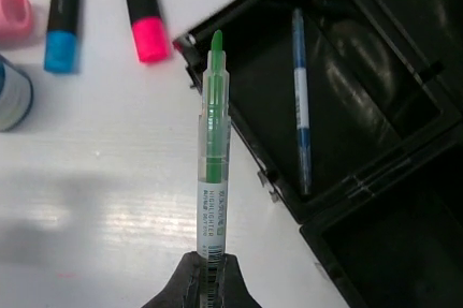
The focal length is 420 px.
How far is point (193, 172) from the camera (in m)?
0.35
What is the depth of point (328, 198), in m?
0.26
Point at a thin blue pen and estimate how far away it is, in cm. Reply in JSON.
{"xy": [298, 19], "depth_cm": 34.3}
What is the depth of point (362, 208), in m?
0.26
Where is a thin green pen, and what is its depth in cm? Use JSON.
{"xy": [214, 119], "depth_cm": 12.8}
